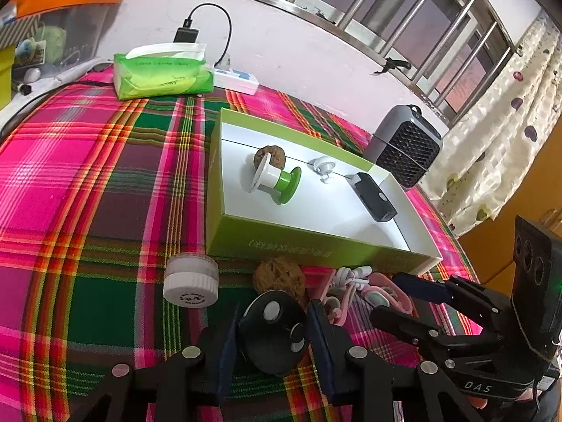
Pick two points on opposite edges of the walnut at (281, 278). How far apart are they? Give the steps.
True size ≈ 3.0 cm
Endpoints: (255, 270), (306, 286)
Size in pixels = √((306 − 255)² + (286 − 270)²) = 53 px
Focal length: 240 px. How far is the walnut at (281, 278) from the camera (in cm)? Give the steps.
Depth = focal length × true size ÷ size in pixels = 240 × 3.0 ÷ 53 = 13.6 cm
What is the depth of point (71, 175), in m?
0.125
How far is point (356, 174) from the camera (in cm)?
28.8
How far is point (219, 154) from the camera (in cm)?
14.7
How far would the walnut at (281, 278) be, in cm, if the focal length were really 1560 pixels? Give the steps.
Depth = focal length × true size ÷ size in pixels = 1560 × 3.0 ÷ 53 = 88.3 cm
